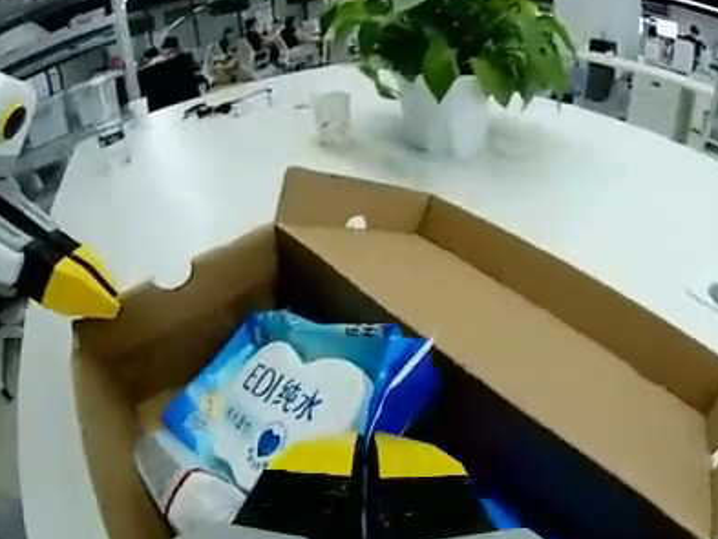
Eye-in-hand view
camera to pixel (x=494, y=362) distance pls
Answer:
15.8 cm
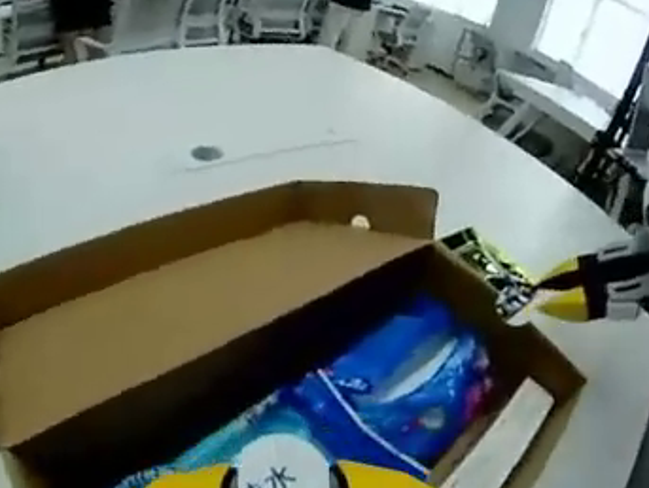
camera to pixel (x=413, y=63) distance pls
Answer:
466.7 cm
